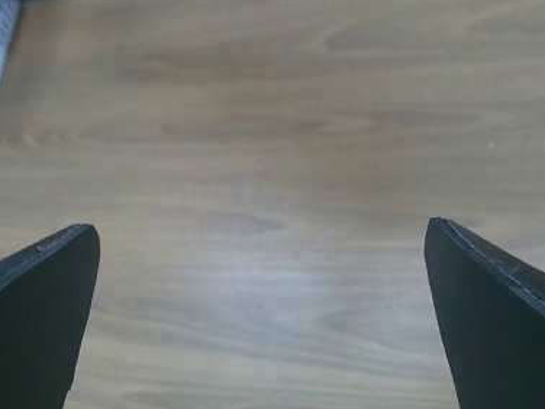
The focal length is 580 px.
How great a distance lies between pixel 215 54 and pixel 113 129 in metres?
0.115

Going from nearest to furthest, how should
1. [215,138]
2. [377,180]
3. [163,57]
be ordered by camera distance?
1. [377,180]
2. [215,138]
3. [163,57]

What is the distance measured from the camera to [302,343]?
15.32 inches

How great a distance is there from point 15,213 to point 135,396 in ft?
0.713

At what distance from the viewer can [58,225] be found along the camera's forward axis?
0.508 meters

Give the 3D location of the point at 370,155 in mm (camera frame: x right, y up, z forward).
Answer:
(69, 35, 405)

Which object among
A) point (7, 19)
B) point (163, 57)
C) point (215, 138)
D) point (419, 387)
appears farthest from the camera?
point (7, 19)

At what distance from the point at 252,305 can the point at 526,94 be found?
0.235 meters

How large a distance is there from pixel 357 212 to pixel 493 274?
29.4cm

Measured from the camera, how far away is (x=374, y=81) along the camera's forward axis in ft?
1.377

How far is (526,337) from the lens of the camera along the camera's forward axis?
91 millimetres

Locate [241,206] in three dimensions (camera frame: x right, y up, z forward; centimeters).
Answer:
(-2.3, -0.1, 43.7)

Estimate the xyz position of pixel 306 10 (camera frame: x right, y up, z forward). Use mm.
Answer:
(28, 160, 463)

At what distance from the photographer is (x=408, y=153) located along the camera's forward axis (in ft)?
1.294

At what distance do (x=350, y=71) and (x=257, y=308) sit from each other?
0.618ft

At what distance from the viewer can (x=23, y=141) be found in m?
0.558

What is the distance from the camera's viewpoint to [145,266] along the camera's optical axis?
1.503ft

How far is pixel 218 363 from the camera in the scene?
41.0 centimetres

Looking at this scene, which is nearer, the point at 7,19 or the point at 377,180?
the point at 377,180

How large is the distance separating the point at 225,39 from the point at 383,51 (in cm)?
14.4

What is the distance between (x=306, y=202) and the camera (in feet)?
1.366

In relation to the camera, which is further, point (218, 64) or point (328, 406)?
point (218, 64)

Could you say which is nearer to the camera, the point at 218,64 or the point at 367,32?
the point at 367,32
